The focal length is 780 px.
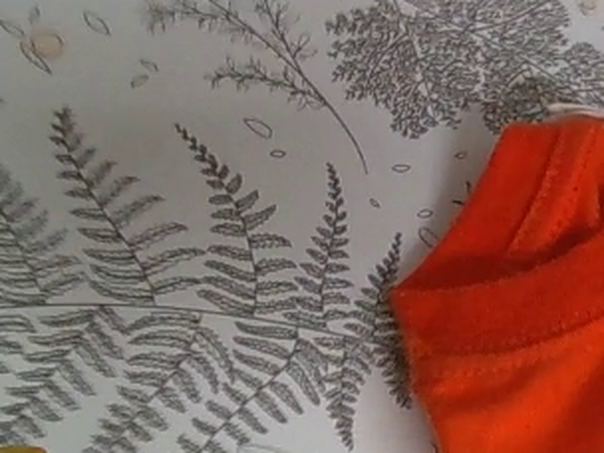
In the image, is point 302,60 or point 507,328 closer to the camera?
point 507,328

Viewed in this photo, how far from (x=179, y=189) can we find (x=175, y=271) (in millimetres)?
22

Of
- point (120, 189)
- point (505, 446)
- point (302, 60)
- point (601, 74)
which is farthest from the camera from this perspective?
point (601, 74)

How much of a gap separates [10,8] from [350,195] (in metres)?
0.10

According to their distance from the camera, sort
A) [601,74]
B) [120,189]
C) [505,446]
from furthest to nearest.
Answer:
1. [601,74]
2. [120,189]
3. [505,446]

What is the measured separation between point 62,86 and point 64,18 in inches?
0.80

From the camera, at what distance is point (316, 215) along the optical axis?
0.22 metres

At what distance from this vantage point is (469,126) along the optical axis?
0.24 meters

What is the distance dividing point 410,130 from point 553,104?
0.185 ft

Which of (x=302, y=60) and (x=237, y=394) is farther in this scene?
(x=302, y=60)

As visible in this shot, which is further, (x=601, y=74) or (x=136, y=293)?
(x=601, y=74)

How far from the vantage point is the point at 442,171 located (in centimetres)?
23.5

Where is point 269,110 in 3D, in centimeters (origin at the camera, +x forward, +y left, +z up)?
(22.6, 0.9, 3.4)

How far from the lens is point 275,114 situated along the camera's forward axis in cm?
22.7

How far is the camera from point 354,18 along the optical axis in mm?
243

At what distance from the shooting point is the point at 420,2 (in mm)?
252

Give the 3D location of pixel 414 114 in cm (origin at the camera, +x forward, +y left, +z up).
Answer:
(23.9, -3.5, 3.5)

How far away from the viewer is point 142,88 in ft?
0.72

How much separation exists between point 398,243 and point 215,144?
0.06 m

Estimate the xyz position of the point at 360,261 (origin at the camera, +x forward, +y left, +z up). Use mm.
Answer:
(220, -17, -10)

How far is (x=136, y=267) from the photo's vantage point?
0.670 ft

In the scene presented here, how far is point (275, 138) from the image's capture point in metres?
0.22

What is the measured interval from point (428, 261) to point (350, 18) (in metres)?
0.08
